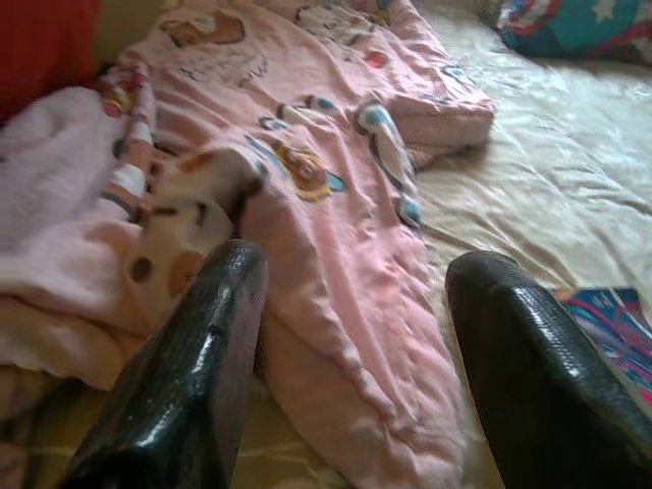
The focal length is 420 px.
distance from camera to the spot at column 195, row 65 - 704mm
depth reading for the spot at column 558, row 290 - 447mm
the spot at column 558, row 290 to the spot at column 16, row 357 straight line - 485mm
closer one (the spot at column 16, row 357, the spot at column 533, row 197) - The spot at column 16, row 357
